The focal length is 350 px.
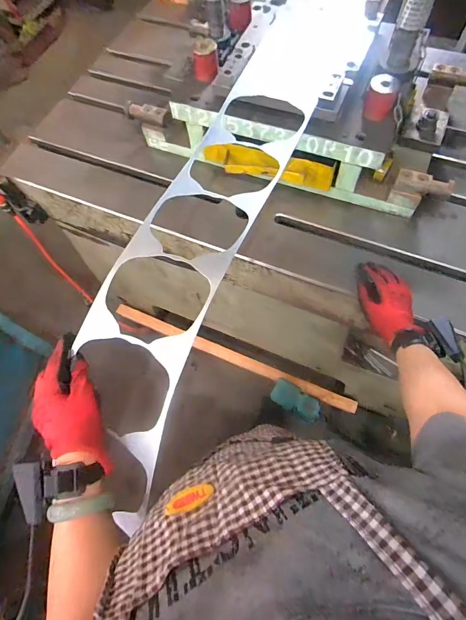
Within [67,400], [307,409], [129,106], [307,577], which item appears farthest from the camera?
[307,409]

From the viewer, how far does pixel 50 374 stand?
42.6 centimetres

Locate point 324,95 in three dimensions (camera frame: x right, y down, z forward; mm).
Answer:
(155, -367, 597)

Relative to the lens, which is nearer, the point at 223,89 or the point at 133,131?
the point at 223,89

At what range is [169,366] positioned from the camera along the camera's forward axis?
1.383 ft

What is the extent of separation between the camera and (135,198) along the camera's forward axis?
878 mm

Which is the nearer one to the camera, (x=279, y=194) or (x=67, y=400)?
(x=67, y=400)

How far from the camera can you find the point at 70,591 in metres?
0.350

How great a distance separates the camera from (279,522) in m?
0.274

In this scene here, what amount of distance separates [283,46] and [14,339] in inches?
46.70

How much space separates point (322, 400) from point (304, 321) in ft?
1.441

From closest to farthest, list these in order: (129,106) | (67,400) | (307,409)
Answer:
1. (67,400)
2. (129,106)
3. (307,409)

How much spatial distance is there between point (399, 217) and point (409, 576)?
0.697m

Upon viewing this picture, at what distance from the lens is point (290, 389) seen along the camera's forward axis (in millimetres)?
1383

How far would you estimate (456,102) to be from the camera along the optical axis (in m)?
0.917

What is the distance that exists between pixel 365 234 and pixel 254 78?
0.390 m

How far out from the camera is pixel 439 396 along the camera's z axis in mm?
447

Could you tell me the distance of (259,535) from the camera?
0.894ft

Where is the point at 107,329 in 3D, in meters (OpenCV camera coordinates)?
(-0.164, 0.025, 0.456)

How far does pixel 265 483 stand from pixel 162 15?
1.303 m

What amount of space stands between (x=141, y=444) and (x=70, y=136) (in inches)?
30.65

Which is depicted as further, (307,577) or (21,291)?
(21,291)

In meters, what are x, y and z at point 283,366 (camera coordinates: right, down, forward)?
(0.223, 0.252, 1.562)
